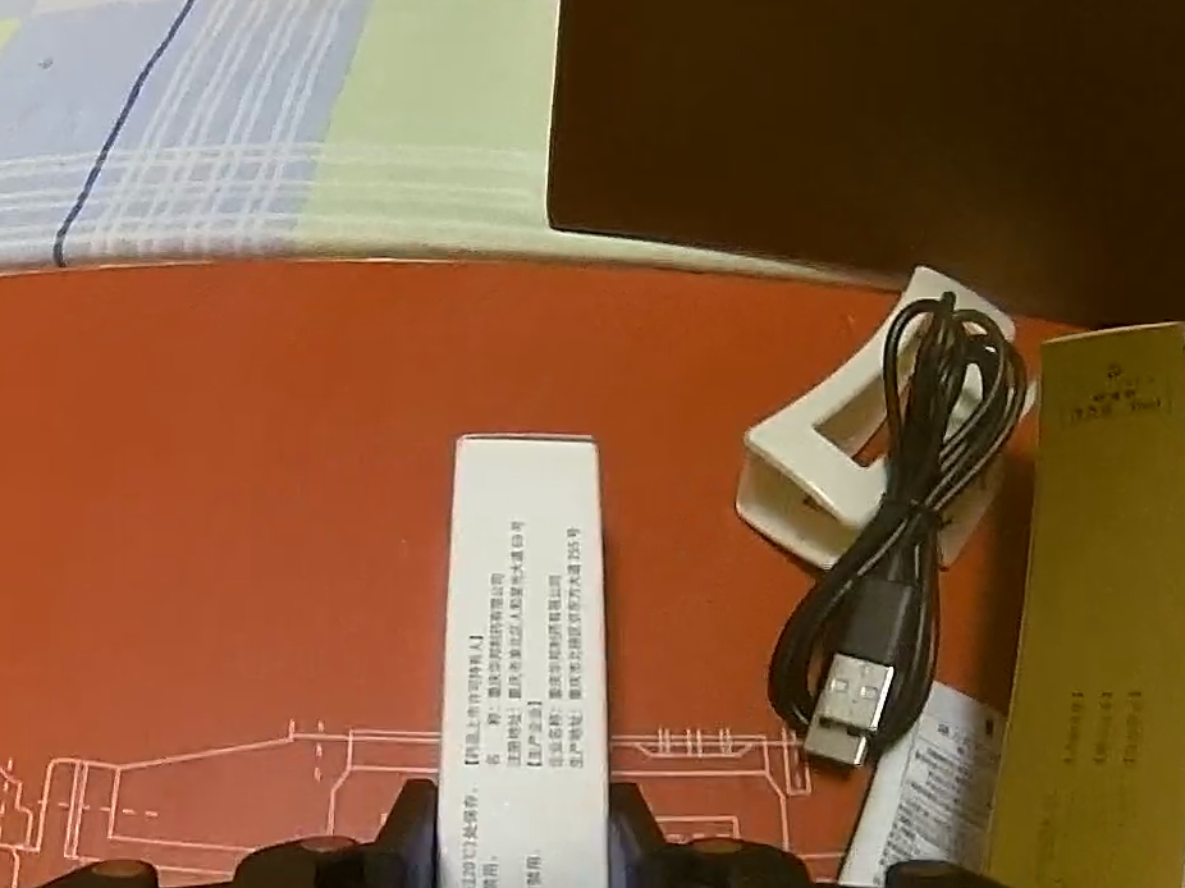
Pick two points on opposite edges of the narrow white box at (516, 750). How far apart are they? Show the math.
Real size ≈ 2.5 cm
Edges: (440, 749), (608, 752)
Apparent size = sqrt((608 - 440)^2 + (752 - 749)^2) = 168 px
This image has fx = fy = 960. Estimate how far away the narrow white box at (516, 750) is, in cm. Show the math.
Distance = focal length * real size / apparent size = 960 * 2.5 / 168 = 14.3 cm
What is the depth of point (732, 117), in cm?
20.8
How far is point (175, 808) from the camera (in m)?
0.180
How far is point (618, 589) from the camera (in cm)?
20.7
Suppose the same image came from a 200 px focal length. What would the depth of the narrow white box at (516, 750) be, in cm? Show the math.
Distance = focal length * real size / apparent size = 200 * 2.5 / 168 = 3.0 cm
